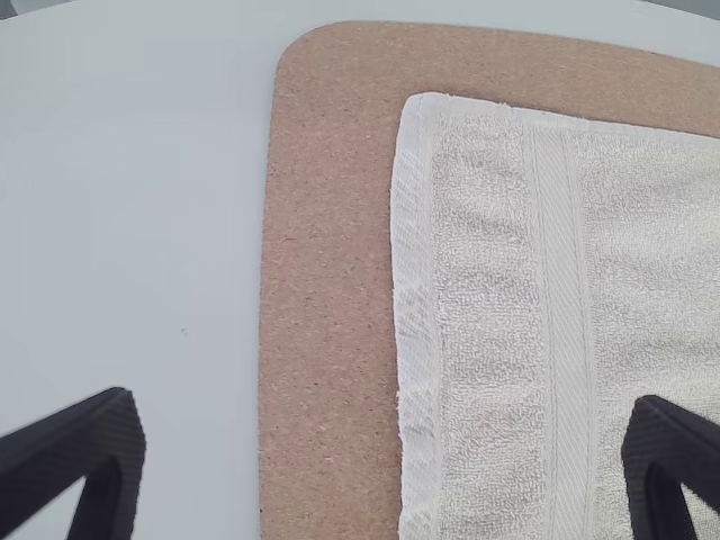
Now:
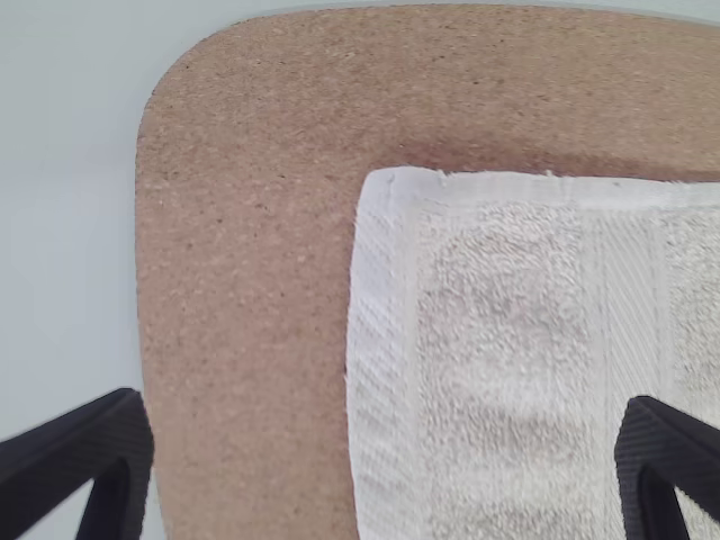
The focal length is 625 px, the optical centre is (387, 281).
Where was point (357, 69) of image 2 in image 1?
[403, 52]
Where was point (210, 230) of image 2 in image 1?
[317, 117]
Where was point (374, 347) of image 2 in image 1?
[406, 176]
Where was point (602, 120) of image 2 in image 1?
[537, 87]
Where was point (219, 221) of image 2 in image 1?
[323, 113]
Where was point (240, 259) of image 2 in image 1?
[333, 132]
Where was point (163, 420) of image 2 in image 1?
[274, 212]
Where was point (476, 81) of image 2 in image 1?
[468, 63]
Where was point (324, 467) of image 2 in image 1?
[372, 240]
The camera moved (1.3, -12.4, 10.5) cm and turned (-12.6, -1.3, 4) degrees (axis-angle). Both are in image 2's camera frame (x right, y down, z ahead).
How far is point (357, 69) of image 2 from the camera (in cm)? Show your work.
In image 1: (403, 52)
Lens distortion: too large to triangulate
Depth ≈ 16.8 cm
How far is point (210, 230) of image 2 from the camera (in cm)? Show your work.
In image 1: (317, 117)
Lens distortion: too large to triangulate
Depth ≈ 16.2 cm
